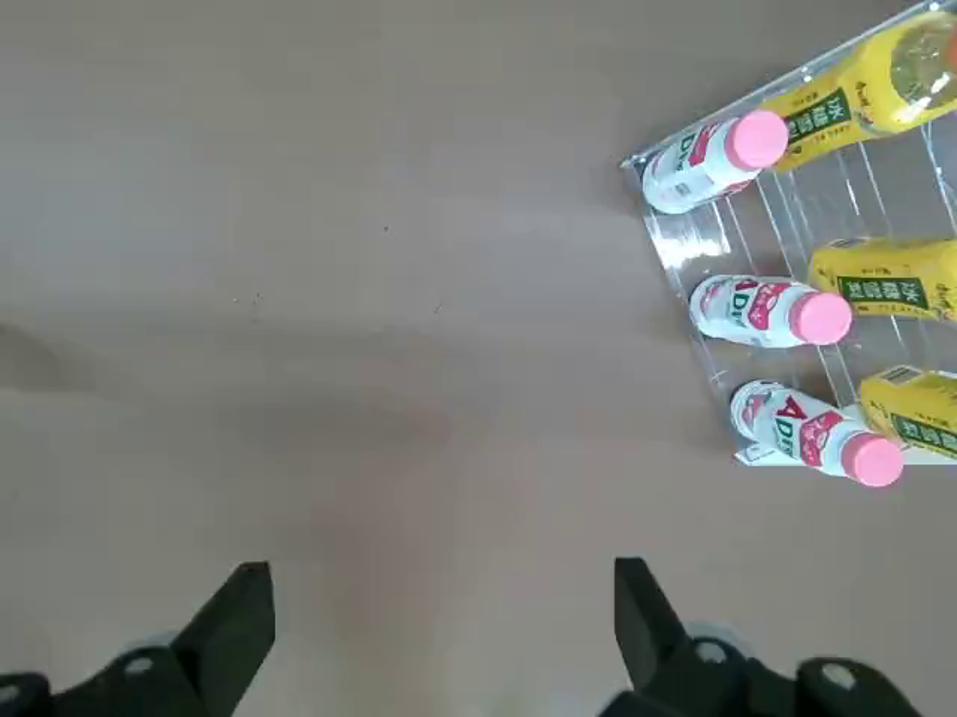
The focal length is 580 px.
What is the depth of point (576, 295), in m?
0.619
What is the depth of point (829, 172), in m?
0.587
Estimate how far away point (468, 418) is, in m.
0.638
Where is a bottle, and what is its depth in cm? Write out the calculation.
Position in the image: (772, 414)
Opposite edges: (803, 463), (829, 406)
Size in pixels = √((829 − 803)² + (463 − 406)²) = 63 px
Real size ≈ 5.4 cm
Depth = focal length × real size / size in pixels = 580 × 5.4 / 63 = 49.7 cm
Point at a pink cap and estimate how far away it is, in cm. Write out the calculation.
Position in the image: (755, 142)
Opposite edges: (734, 126), (780, 156)
Size in pixels = √((780 − 734)² + (156 − 126)²) = 55 px
Real size ≈ 4.0 cm
Depth = focal length × real size / size in pixels = 580 × 4.0 / 55 = 42.2 cm
